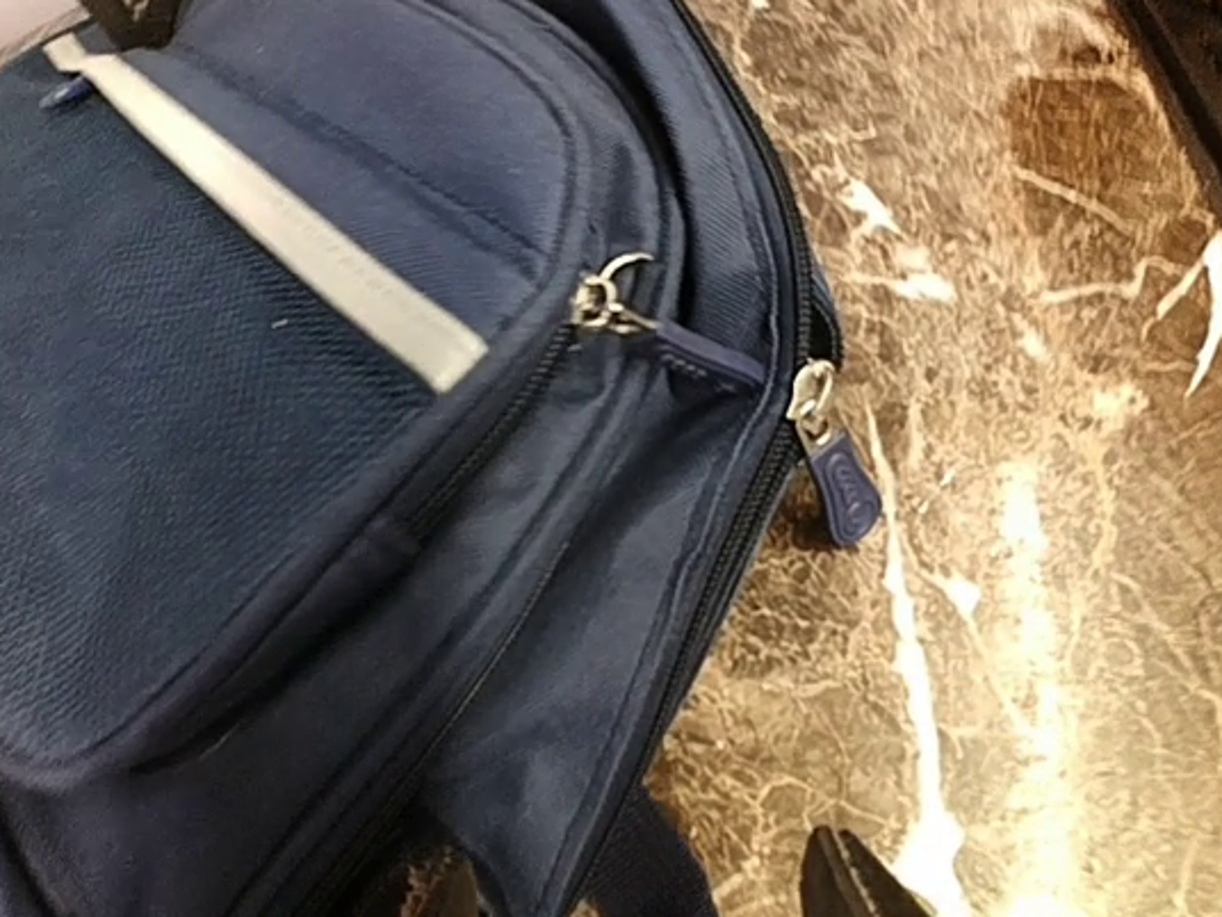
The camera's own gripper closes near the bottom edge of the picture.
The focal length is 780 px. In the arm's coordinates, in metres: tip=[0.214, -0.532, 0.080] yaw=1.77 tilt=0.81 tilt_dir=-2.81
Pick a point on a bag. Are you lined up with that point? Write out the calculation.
Bag: at (256, 434)
Going straight down, the gripper lands at: (682, 832)
Offset right in the picture ≈ -0.057 m
Offset up in the picture ≈ 0.062 m
Picture right, in the arm's axes = (cos(yaw), sin(yaw)) = (cos(1.77), sin(1.77)) = (-0.198, 0.980)
Picture up, in the arm's axes = (-sin(yaw), cos(yaw)) = (-0.980, -0.198)
Move = offset right * picture right + offset up * picture up = -0.057 * (-0.198, 0.980) + 0.062 * (-0.980, -0.198) = (-0.049, -0.068) m
New position = tip + move = (0.214, -0.532) + (-0.049, -0.068) = (0.165, -0.600) m
Length of the move = sqrt((-0.049)^2 + (-0.068)^2) = 0.084 m
Lined up (within 0.02 m)? 0.084 >= 0.02, so no
